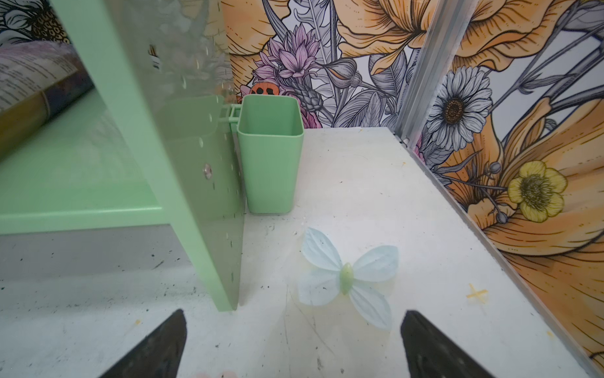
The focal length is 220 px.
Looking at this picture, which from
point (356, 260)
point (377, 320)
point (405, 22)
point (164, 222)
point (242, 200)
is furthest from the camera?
point (405, 22)

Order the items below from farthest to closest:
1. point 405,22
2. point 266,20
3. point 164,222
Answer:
1. point 405,22
2. point 266,20
3. point 164,222

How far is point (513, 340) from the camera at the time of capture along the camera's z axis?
18.5cm

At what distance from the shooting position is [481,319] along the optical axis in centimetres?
19.5

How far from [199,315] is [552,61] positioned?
43.9 centimetres

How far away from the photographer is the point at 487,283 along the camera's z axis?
220 millimetres

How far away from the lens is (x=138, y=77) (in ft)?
0.222

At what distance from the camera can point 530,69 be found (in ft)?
0.904

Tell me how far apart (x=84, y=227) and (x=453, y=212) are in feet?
1.163

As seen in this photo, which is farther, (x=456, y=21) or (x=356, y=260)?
(x=456, y=21)

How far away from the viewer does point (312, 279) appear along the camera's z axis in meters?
0.210

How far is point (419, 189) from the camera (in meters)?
0.318

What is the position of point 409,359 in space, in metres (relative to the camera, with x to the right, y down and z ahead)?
(0.043, 0.063, 0.087)

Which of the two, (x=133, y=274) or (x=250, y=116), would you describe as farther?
(x=250, y=116)

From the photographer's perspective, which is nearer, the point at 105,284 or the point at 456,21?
the point at 105,284

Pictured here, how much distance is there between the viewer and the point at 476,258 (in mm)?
241

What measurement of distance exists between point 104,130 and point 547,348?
0.376 m

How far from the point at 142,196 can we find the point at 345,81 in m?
0.398

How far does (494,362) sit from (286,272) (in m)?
0.180

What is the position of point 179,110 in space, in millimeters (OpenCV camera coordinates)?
(-55, -33, 98)

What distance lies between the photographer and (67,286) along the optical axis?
0.628 ft

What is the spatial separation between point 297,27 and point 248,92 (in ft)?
0.415

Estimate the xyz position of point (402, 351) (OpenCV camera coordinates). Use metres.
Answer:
(0.079, 0.120, 0.171)
